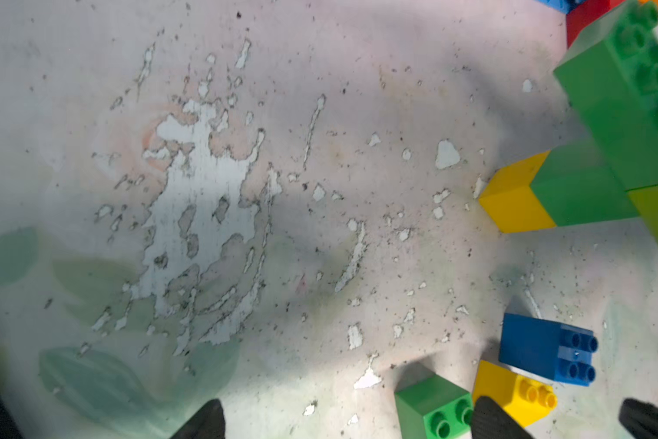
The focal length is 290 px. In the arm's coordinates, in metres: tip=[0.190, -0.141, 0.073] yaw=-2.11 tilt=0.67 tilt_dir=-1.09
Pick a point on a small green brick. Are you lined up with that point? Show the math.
Small green brick: at (434, 405)
Spot straight below the gripper: (302, 351)
Error right in the image ≈ 0.064 m
Error up in the image ≈ -0.027 m
Image right, in the arm's axes = (cos(yaw), sin(yaw)) = (cos(-2.11), sin(-2.11)) = (-0.513, -0.858)
Image up, in the arm's axes = (-sin(yaw), cos(yaw)) = (0.858, -0.513)
Move = error right × image right + error up × image up = 0.064 × (-0.513, -0.858) + (-0.027) × (0.858, -0.513) = (-0.056, -0.041) m
Goal = tip + move = (0.190, -0.141) + (-0.056, -0.041) = (0.134, -0.182) m
Length of the move = √((-0.056)² + (-0.041)²) = 0.069 m
Lined up (within 0.02 m)? 0.069 ≥ 0.02, so no
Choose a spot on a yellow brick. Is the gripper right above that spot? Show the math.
Yellow brick: at (527, 397)
Spot straight below the gripper: (302, 351)
Error right in the image ≈ 0.116 m
Error up in the image ≈ -0.027 m
Image right, in the arm's axes = (cos(yaw), sin(yaw)) = (cos(-2.11), sin(-2.11)) = (-0.513, -0.858)
Image up, in the arm's axes = (-sin(yaw), cos(yaw)) = (0.858, -0.513)
Move = error right × image right + error up × image up = 0.116 × (-0.513, -0.858) + (-0.027) × (0.858, -0.513) = (-0.083, -0.086) m
Goal = tip + move = (0.190, -0.141) + (-0.083, -0.086) = (0.107, -0.227) m
Length of the move = √((-0.083)² + (-0.086)²) = 0.120 m
Lined up (within 0.02 m)? 0.120 ≥ 0.02, so no
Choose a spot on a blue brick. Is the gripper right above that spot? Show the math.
Blue brick: at (550, 349)
Spot straight below the gripper: (302, 351)
Error right in the image ≈ 0.139 m
Error up in the image ≈ -0.006 m
Image right, in the arm's axes = (cos(yaw), sin(yaw)) = (cos(-2.11), sin(-2.11)) = (-0.513, -0.858)
Image up, in the arm's axes = (-sin(yaw), cos(yaw)) = (0.858, -0.513)
Move = error right × image right + error up × image up = 0.139 × (-0.513, -0.858) + (-0.006) × (0.858, -0.513) = (-0.076, -0.116) m
Goal = tip + move = (0.190, -0.141) + (-0.076, -0.116) = (0.114, -0.257) m
Length of the move = √((-0.076)² + (-0.116)²) = 0.139 m
Lined up (within 0.02 m)? 0.139 ≥ 0.02, so no
